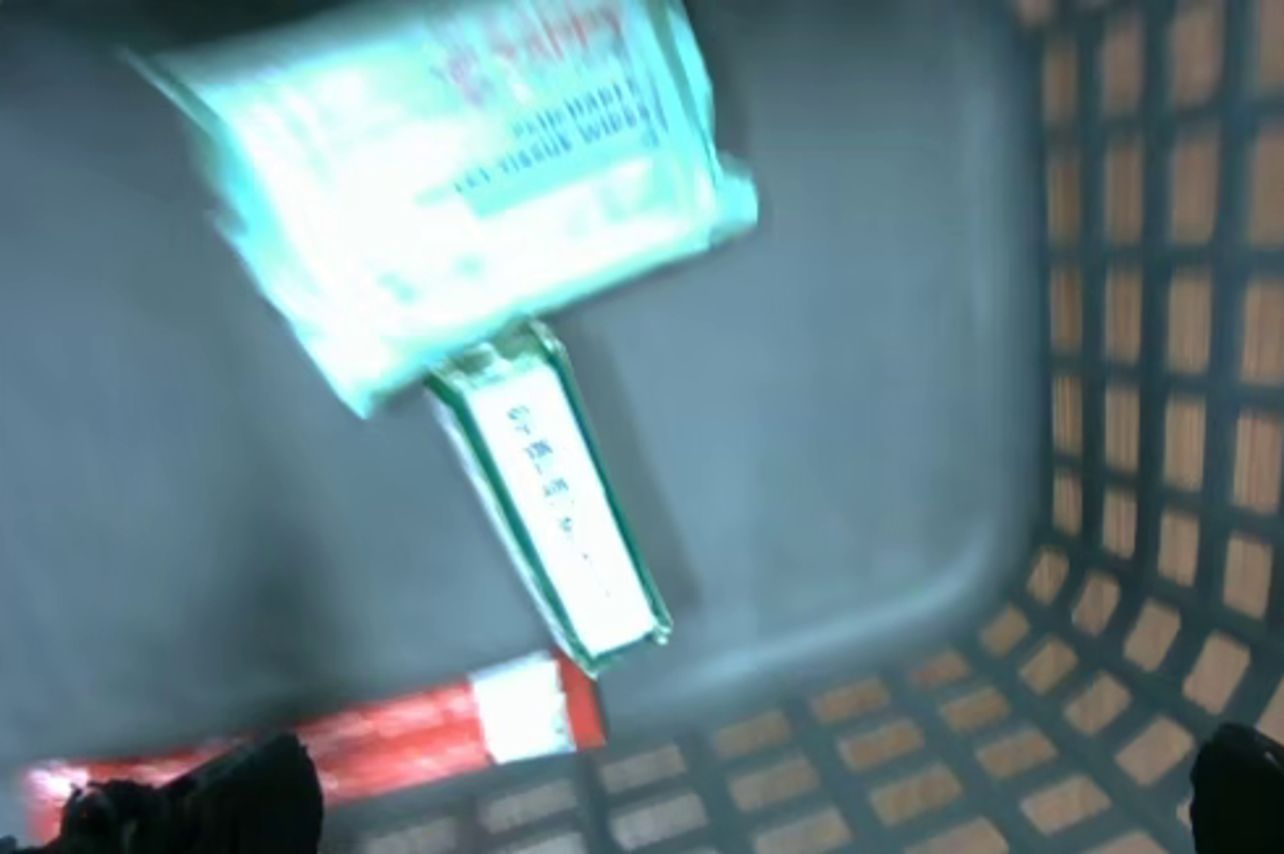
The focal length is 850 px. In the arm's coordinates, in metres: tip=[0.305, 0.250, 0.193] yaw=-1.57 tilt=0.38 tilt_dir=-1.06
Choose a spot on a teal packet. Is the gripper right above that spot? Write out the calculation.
Teal packet: at (509, 407)
Going straight down, the gripper lands at: (571, 442)
Gap right in the picture ≈ -0.016 m
Gap up in the picture ≈ 0.011 m
Picture right, in the arm's axes = (cos(yaw), sin(yaw)) = (cos(-1.57), sin(-1.57)) = (0.001, -1.000)
Picture up, in the arm's axes = (-sin(yaw), cos(yaw)) = (1.000, 0.001)
Move = gap right × picture right + gap up × picture up = -0.016 × (0.001, -1.000) + 0.011 × (1.000, 0.001) = (0.011, 0.016) m
New position = tip + move = (0.305, 0.250) + (0.011, 0.016) = (0.316, 0.266) m
Distance to move = √(0.011² + 0.016²) = 0.019 m
Lined up (within 0.02 m)? 0.019 < 0.02, so yes
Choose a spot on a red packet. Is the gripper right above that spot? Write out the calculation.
Red packet: at (509, 716)
Going straight down, the gripper lands at: (571, 442)
Gap right in the picture ≈ -0.022 m
Gap up in the picture ≈ -0.089 m
Picture right, in the arm's axes = (cos(yaw), sin(yaw)) = (cos(-1.57), sin(-1.57)) = (0.001, -1.000)
Picture up, in the arm's axes = (-sin(yaw), cos(yaw)) = (1.000, 0.001)
Move = gap right × picture right + gap up × picture up = -0.022 × (0.001, -1.000) + (-0.089) × (1.000, 0.001) = (-0.089, 0.022) m
New position = tip + move = (0.305, 0.250) + (-0.089, 0.022) = (0.216, 0.272) m
Distance to move = √((-0.089)² + 0.022²) = 0.092 m
Lined up (within 0.02 m)? 0.092 ≥ 0.02, so no
